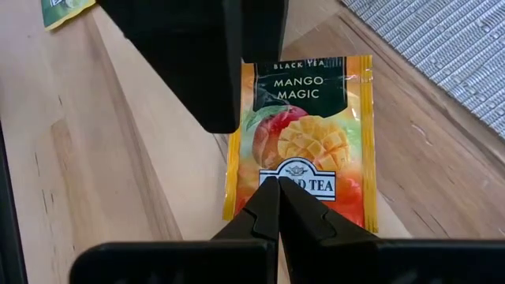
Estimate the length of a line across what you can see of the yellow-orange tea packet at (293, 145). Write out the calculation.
Actual span: about 6.1 cm
Edges: (229, 148), (373, 143)
Apparent span = sqrt((373 - 229)^2 + (148 - 143)^2) = 144 px
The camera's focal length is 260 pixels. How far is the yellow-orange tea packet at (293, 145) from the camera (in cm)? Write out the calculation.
Depth = focal length * actual span / apparent span = 260 * 6.1 / 144 = 11.0 cm
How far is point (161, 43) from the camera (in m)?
0.067
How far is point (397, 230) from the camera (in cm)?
9.8
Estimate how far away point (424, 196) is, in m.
0.099
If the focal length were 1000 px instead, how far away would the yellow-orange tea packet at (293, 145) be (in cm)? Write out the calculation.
Depth = focal length * actual span / apparent span = 1000 * 6.1 / 144 = 42.4 cm
